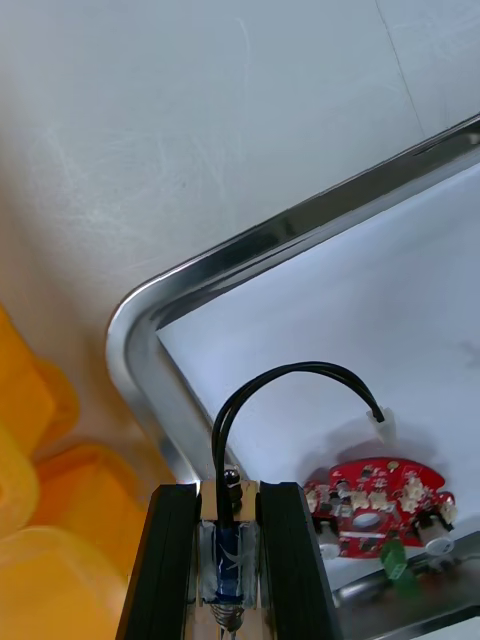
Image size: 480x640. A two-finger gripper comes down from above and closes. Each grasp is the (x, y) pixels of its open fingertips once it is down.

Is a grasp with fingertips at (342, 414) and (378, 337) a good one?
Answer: Yes

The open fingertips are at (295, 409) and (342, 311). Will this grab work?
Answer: Yes

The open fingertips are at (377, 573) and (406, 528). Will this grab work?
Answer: No

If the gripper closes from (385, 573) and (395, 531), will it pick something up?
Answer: No

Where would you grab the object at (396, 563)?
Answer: [[365, 547], [414, 559]]

